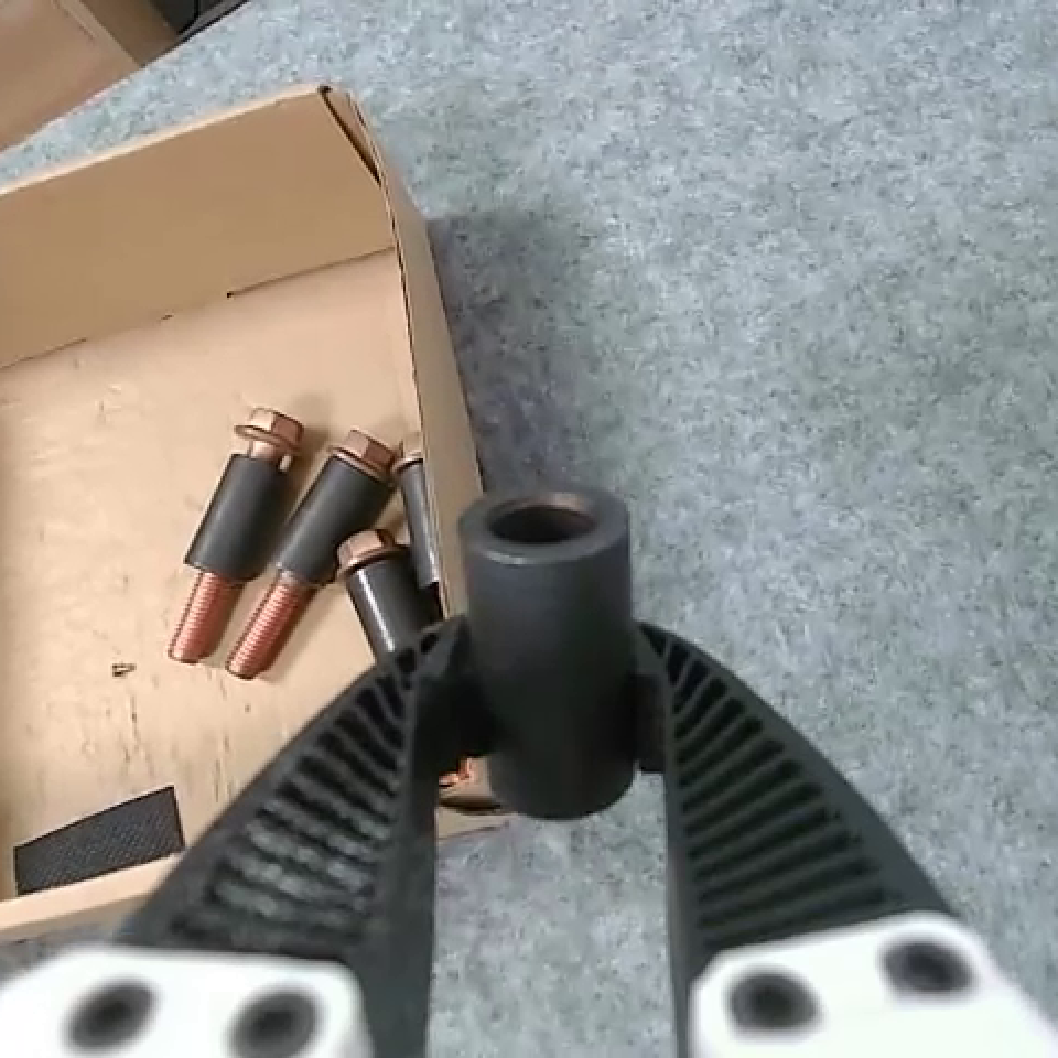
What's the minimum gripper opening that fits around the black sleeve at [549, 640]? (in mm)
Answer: My estimate is 20 millimetres.
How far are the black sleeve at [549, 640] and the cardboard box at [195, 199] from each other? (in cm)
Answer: It's about 23.2 centimetres.
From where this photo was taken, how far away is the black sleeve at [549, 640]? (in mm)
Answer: I'd estimate 116 millimetres.
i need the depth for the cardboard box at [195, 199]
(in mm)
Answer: Looks like 289 millimetres.
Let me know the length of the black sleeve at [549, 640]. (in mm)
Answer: Approximately 42 millimetres.
